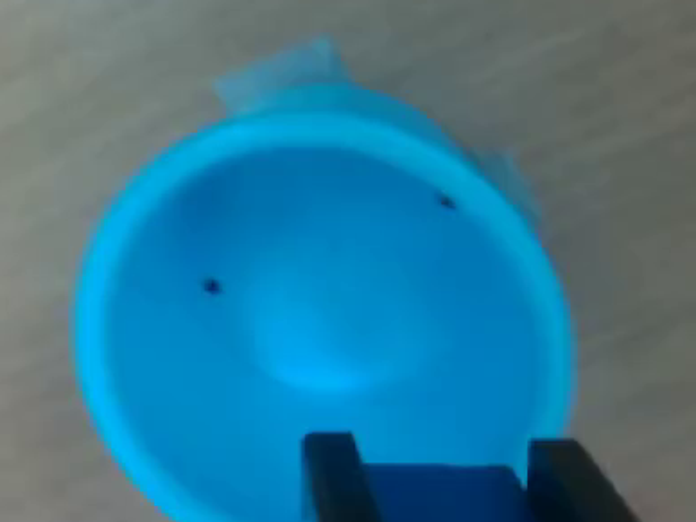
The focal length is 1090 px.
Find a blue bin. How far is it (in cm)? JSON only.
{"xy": [316, 269], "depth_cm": 29.0}
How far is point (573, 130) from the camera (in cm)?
27.7
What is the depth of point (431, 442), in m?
0.254
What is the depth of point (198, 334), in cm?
28.4
